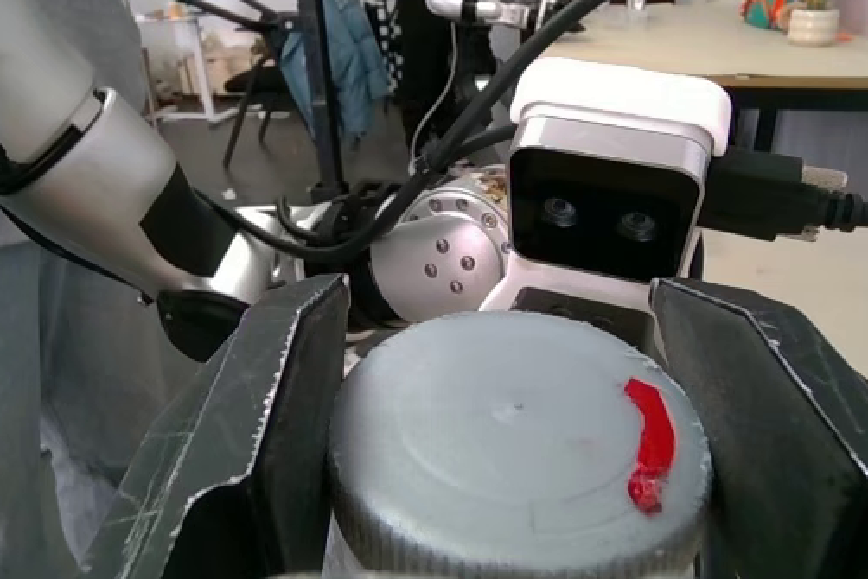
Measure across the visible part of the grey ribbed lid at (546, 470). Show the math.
Physical size ≈ 4.2 cm
Edge pixels: (328, 465), (710, 475)
Size in pixels = √((710 − 328)² + (475 − 465)²) = 382 px
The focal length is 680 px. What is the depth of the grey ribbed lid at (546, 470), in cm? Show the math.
Depth = focal length × physical size ÷ size in pixels = 680 × 4.2 ÷ 382 = 7.5 cm
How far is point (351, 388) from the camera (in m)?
0.09
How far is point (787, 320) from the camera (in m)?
0.07
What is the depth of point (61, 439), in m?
0.81
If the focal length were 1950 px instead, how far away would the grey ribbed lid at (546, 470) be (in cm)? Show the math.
Depth = focal length × physical size ÷ size in pixels = 1950 × 4.2 ÷ 382 = 21.4 cm
